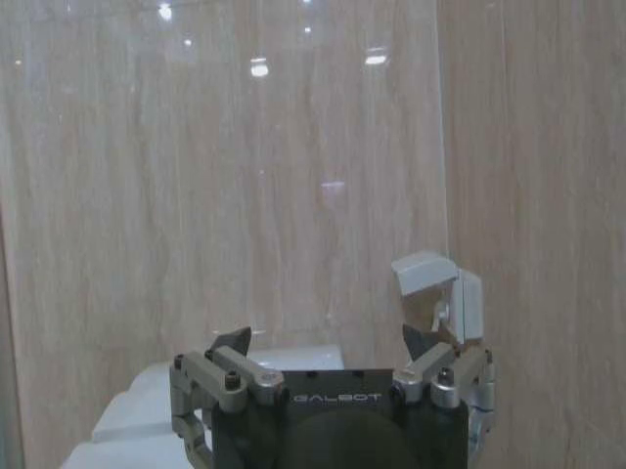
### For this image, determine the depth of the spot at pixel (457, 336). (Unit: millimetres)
The camera is 610 mm from the spot at pixel (457, 336).

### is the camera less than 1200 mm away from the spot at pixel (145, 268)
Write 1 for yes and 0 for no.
1

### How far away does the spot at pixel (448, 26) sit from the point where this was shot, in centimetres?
Looks like 65.4 cm.

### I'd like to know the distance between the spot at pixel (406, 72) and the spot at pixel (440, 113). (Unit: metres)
roughly 0.104 m

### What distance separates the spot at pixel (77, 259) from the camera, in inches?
29.4 in.

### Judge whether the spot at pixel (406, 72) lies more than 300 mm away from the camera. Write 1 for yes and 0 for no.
1

